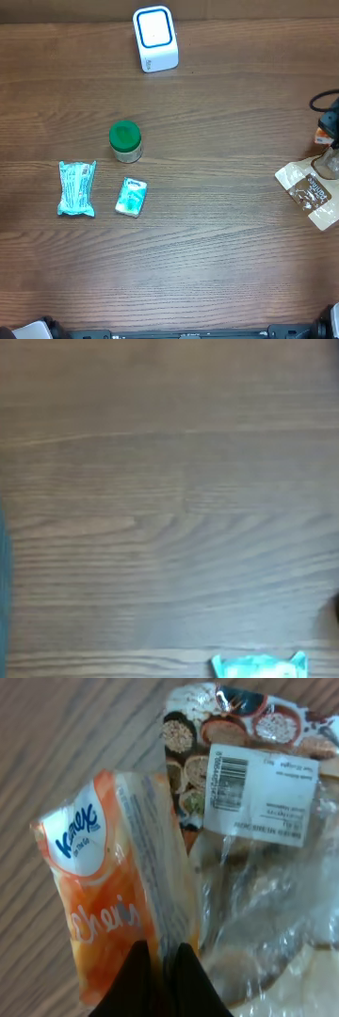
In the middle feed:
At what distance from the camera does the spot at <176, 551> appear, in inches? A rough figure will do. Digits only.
19
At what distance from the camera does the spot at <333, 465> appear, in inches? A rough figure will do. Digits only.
21
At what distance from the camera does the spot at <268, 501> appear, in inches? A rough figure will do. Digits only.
20
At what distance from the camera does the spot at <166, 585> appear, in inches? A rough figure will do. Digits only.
19
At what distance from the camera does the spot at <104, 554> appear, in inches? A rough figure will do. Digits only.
19
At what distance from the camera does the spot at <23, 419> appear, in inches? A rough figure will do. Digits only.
21
